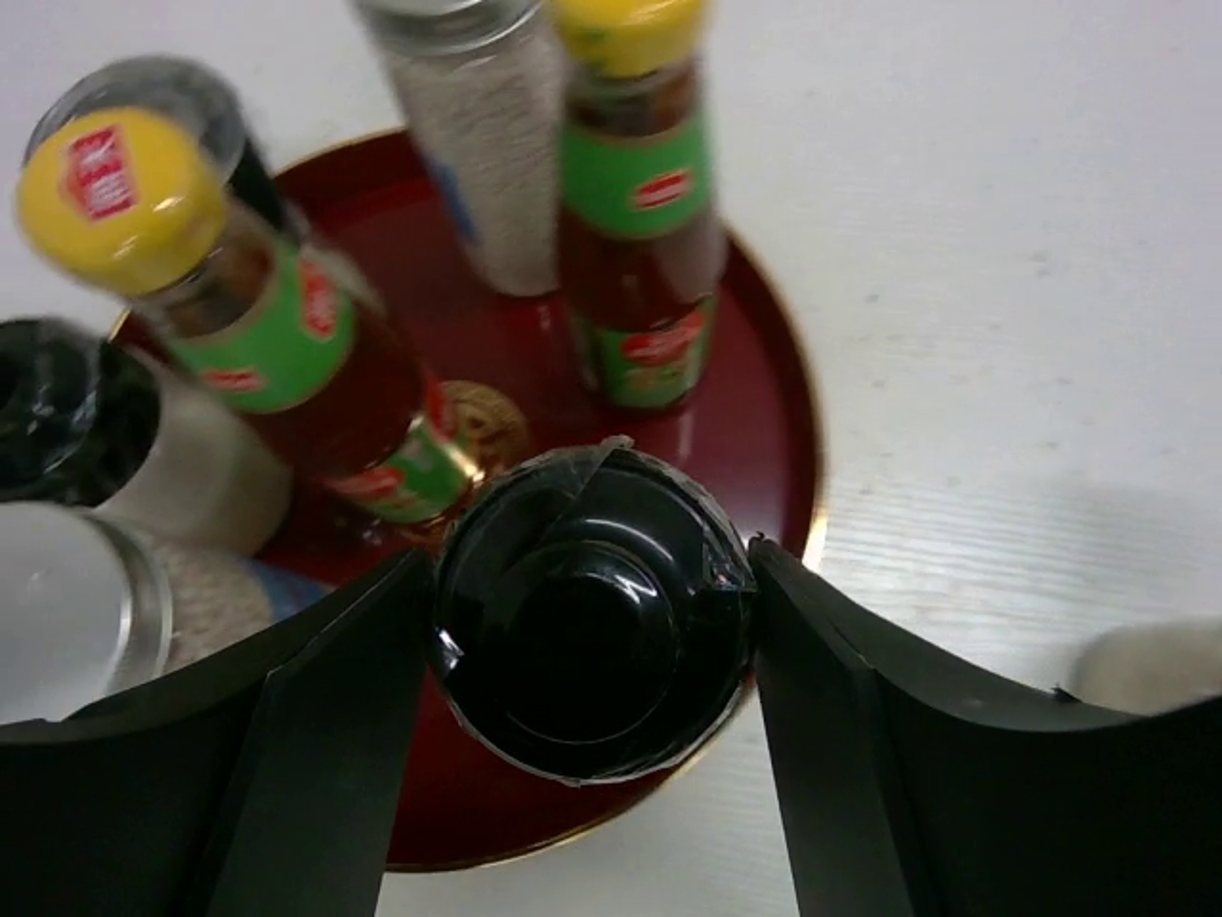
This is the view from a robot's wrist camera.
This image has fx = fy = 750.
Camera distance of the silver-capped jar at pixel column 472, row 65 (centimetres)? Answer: around 20.6 cm
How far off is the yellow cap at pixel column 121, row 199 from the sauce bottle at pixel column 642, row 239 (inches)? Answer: around 4.5 in
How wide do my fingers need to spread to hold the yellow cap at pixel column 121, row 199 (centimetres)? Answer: around 3.3 cm
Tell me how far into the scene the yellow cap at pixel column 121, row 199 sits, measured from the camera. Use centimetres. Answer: around 13.0 cm
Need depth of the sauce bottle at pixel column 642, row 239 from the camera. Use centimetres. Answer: around 19.3 cm
